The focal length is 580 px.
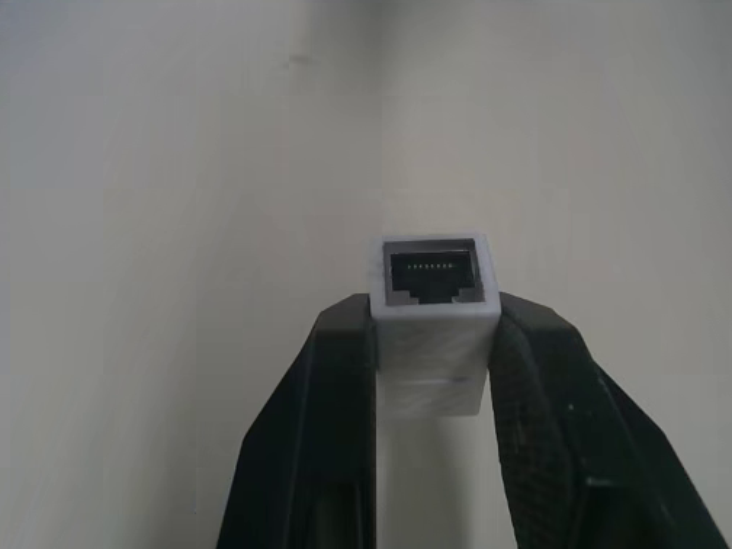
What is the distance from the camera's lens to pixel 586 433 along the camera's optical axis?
62 mm

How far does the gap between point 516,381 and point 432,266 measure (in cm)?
2.3

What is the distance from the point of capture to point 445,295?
0.09m

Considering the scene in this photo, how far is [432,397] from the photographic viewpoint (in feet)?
0.34

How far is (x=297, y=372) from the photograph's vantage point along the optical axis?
0.07 metres

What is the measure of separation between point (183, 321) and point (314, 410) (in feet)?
0.27

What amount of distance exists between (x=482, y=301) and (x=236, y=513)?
46 mm

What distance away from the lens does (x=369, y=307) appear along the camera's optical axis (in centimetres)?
9.0

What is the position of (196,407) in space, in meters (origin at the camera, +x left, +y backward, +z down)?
(0.037, -0.128, 0.029)

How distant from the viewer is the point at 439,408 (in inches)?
4.14

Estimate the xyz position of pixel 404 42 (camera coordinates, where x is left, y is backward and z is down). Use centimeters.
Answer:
(-1.3, -19.1, -7.8)

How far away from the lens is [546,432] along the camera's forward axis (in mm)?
65

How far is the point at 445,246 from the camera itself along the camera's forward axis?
0.300 feet

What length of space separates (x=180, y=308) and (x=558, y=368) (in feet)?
0.32

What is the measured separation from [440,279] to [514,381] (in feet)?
0.07

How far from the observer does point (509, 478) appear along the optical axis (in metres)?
0.08

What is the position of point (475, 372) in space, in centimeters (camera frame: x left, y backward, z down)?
(-1.9, -9.7, 1.7)
